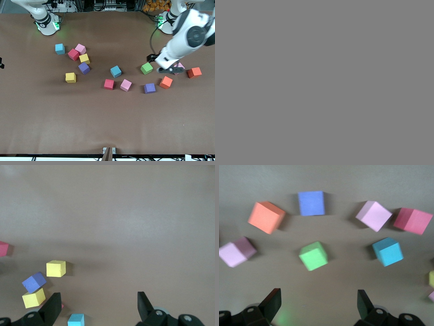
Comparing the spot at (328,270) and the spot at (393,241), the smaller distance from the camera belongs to the spot at (393,241).
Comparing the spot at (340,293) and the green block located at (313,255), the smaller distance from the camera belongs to the green block located at (313,255).
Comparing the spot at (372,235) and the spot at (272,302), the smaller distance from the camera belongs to the spot at (272,302).
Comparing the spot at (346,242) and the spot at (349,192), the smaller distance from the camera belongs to the spot at (349,192).
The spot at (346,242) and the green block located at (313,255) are 0.121m apart.
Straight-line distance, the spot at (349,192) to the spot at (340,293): 0.370m.
